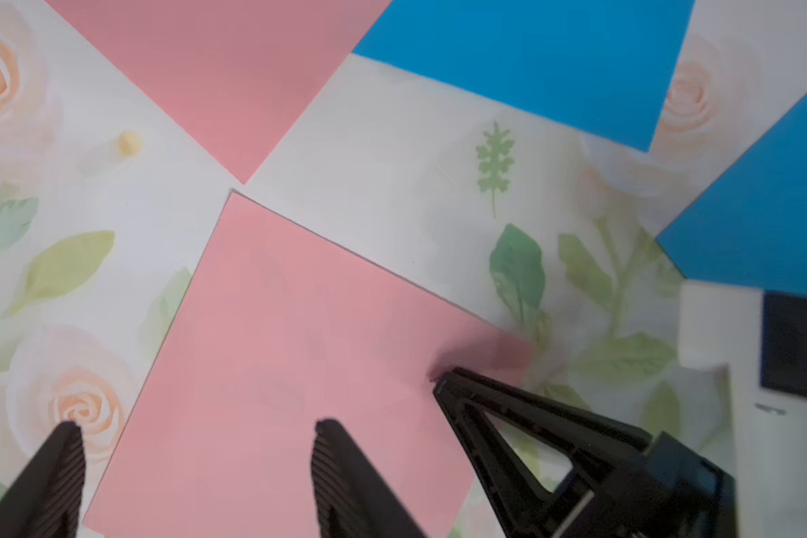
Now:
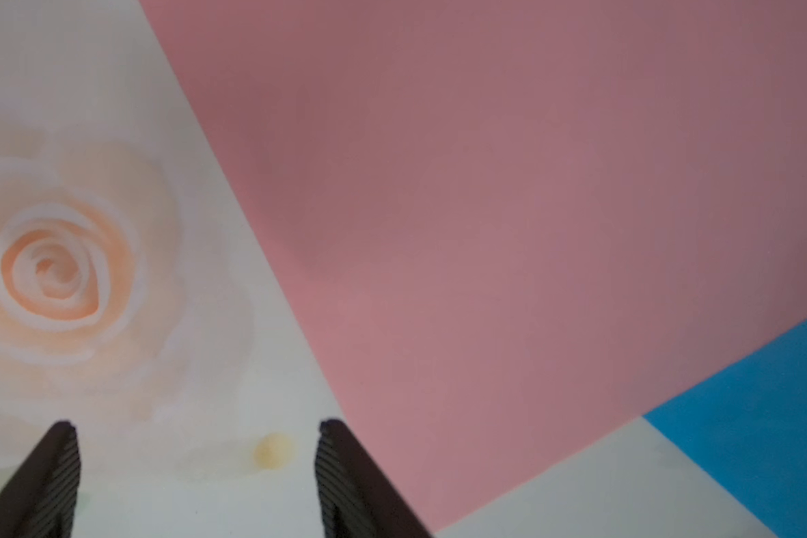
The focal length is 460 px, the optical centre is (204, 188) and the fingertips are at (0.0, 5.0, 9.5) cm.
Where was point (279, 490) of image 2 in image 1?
[142, 167]
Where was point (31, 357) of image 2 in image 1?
out of view
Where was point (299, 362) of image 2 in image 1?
[123, 87]
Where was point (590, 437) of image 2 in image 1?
[324, 76]
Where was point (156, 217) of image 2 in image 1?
[19, 31]
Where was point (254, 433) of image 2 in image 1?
[114, 134]
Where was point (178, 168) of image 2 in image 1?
[21, 4]
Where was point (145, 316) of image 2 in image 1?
[31, 84]
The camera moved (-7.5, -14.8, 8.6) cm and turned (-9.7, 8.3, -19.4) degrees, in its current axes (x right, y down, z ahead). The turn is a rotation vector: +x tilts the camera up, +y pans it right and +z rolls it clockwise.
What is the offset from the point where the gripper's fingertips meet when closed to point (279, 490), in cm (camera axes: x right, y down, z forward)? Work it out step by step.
In image 1: (142, 167)
Lens distortion: small
Corrected for the turn = (142, 167) rotated by (9.7, -8.3, 19.4) degrees = (96, 55)
Shift in y = 55 − 490 = -435 px
Pixels from centre = 55 − 188 = -133 px
Depth = (focal length × move down − pixels from centre × move ahead) ÷ shift = (460 × (-14.8) − (-133) × 8.6) ÷ (-435) = (-6808 − (-1143.8)) ÷ (-435) = -5664.2 ÷ (-435) = 13.0 cm
Right of the camera ≈ 2.1 cm
Down from the camera ≈ 8.0 cm
From the fingertips = (right, down, depth) − fingertips = (2.1, 8.0, 13.0) − (0.0, 5.0, 9.5) = (2.1, 3.0, 3.5) cm
If I closed now, would that point be between the fingertips? no
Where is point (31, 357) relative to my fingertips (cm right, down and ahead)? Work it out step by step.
In image 1: out of view, so can't triangulate
Estimated depth ≈ 11.7 cm
Right of the camera ≈ -4.4 cm
Down from the camera ≈ 4.0 cm
From the fingertips = (right, down, depth) − fingertips = (-4.4, 4.0, 11.7) − (0.0, 5.0, 9.5) = (-4.4, -1.0, 2.2) cm
If I closed now, would that point be between the fingertips? no
